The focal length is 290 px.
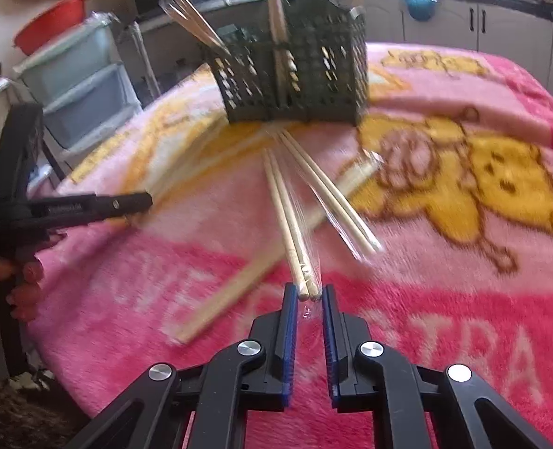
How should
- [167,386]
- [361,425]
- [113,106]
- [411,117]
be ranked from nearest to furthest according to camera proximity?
1. [167,386]
2. [361,425]
3. [411,117]
4. [113,106]

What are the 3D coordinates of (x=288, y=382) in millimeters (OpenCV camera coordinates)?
(2, 41, 67)

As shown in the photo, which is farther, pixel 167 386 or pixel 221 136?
pixel 221 136

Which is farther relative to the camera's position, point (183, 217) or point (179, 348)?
point (183, 217)

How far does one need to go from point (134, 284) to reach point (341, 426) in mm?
171

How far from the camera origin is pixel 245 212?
0.730ft

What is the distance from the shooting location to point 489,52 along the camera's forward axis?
0.924 m

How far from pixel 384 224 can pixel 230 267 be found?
10.6 centimetres

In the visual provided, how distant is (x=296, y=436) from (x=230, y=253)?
126mm

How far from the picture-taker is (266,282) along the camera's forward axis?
17.1 cm

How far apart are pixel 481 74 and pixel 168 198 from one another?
51.1cm

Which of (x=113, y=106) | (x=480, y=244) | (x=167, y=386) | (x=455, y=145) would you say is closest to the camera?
(x=167, y=386)

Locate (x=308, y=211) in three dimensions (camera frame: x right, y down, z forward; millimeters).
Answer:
(23, -10, 204)

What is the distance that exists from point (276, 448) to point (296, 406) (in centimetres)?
2.4

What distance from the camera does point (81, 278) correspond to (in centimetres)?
21.8

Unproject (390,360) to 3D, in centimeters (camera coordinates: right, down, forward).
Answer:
(3.0, 3.6, 6.6)

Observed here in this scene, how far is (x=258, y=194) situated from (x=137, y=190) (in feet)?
0.519

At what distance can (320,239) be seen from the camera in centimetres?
18.4

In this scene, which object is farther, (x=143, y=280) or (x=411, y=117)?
(x=411, y=117)

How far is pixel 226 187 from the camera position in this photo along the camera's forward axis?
253 millimetres

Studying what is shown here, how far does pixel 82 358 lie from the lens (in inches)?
6.19

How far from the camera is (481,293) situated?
12.6cm

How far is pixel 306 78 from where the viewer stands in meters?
0.269
